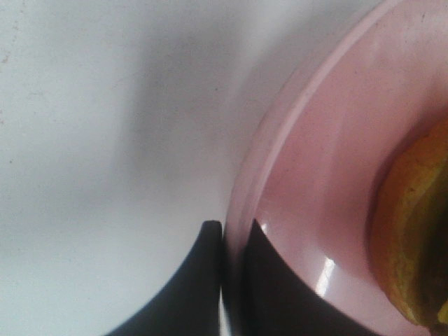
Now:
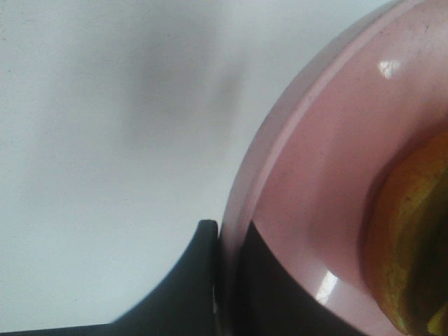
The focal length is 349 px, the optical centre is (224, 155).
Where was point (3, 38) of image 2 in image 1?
out of view
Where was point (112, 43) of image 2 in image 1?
[134, 107]
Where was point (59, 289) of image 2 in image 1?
out of view
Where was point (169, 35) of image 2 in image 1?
[210, 89]
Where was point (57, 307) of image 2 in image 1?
out of view
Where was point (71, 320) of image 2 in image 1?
out of view
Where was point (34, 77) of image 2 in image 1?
[26, 165]
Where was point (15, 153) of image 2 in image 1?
[5, 266]
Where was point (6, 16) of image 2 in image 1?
out of view
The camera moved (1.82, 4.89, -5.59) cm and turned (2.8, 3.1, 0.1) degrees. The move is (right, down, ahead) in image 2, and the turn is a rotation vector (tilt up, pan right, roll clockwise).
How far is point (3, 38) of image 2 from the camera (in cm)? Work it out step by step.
Same point in image 1: out of view, so can't triangulate
Depth by eye ≈ 16.8 cm
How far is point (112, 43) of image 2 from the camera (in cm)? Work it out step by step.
Same point in image 1: (134, 107)
Lens distortion: small
Without the rotation = (134, 107) rotated by (-2.8, -3.1, -0.1) degrees = (114, 124)
Parallax in y = 124 - 43 = 81 px
Pixels from centre = 124 - 155 = -31 px
Depth = (focal length × move down - pixels from centre × move ahead) / parallax = (349 × 4.89 - (-31) × (-5.59)) / 81 = (1706.61 - 173.29) / 81 = 1533.32 / 81 = 18.9 cm
